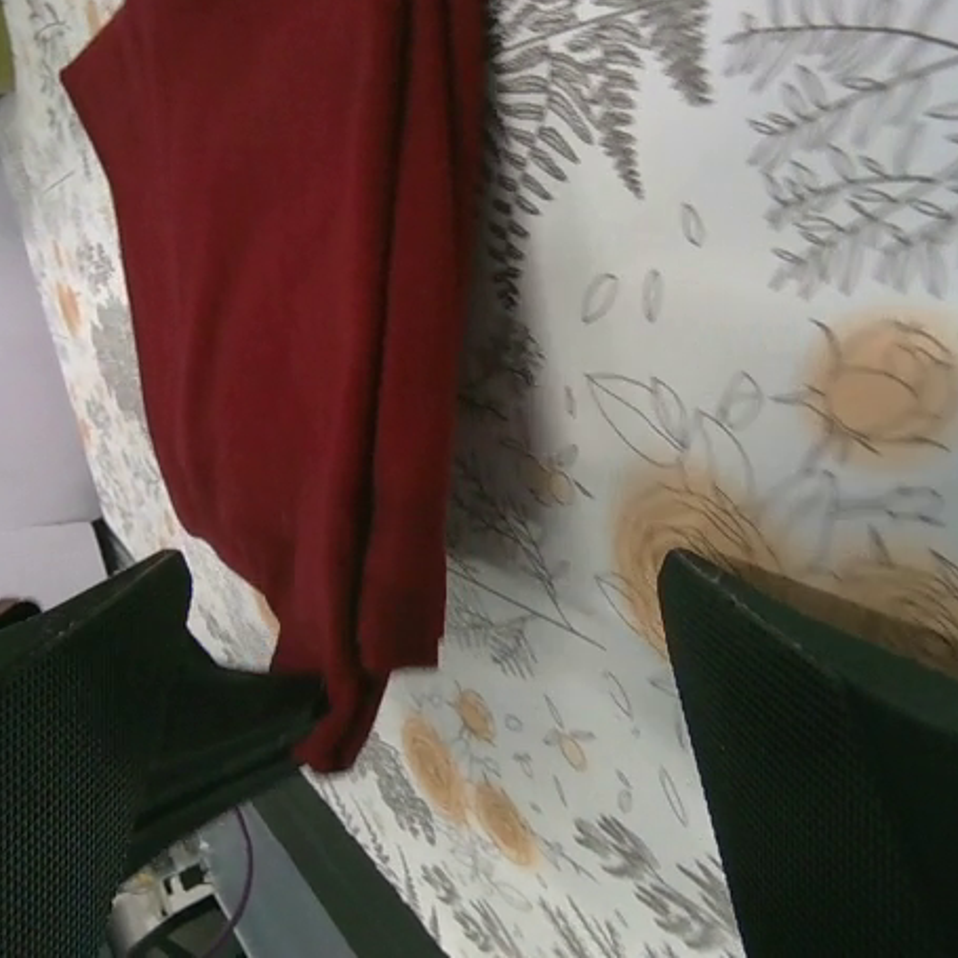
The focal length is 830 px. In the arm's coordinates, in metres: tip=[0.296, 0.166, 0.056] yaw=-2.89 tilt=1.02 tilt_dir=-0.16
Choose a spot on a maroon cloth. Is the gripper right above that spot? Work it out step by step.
Maroon cloth: pixel (276, 100)
Spot straight below the gripper: (605, 493)
Offset right in the image ~ -0.105 m
Offset up in the image ~ 0.066 m
Image right, in the arm's axes = (cos(yaw), sin(yaw)) = (cos(-2.89), sin(-2.89)) = (-0.969, -0.249)
Image up, in the arm's axes = (-sin(yaw), cos(yaw)) = (0.249, -0.969)
Move = offset right * image right + offset up * image up = -0.105 * (-0.969, -0.249) + 0.066 * (0.249, -0.969) = (0.118, -0.038) m
Target = tip + move = (0.296, 0.166) + (0.118, -0.038) = (0.414, 0.128) m
Distance to move = sqrt(0.118**2 + (-0.038)**2) = 0.124 m
Lined up (within 0.02 m)? 0.124 >= 0.02, so no
